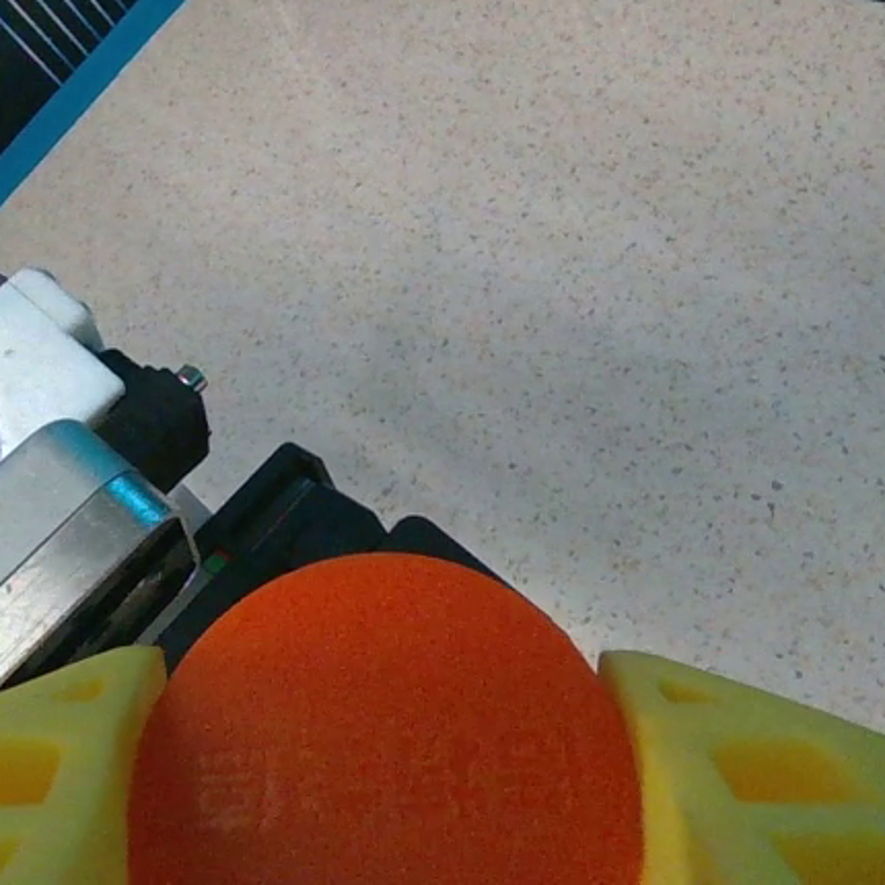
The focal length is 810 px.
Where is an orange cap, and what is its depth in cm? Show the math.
Pixel: (383, 721)
Endpoints: (149, 719), (620, 719)
Span in pixels = 620 - 149 = 471 px
Real span ≈ 4.5 cm
Depth = focal length * real span / span in pixels = 810 * 4.5 / 471 = 7.7 cm
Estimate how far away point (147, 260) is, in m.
0.55
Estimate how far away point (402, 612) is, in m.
0.08
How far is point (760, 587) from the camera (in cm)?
30.9
